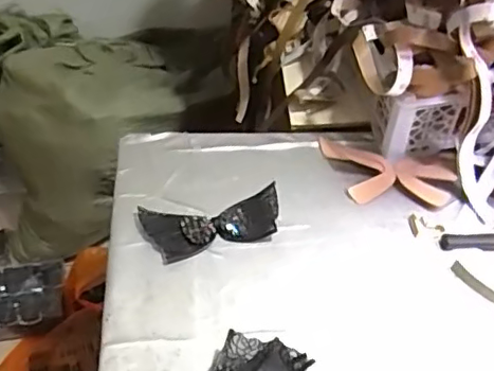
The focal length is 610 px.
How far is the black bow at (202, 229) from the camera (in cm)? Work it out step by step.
Opposite edges: (143, 236), (278, 211)
Real size ≈ 19.8 cm
Size in pixels = √((278 - 143)² + (236 - 211)²) = 137 px
Depth = focal length × real size / size in pixels = 610 × 19.8 / 137 = 88.2 cm
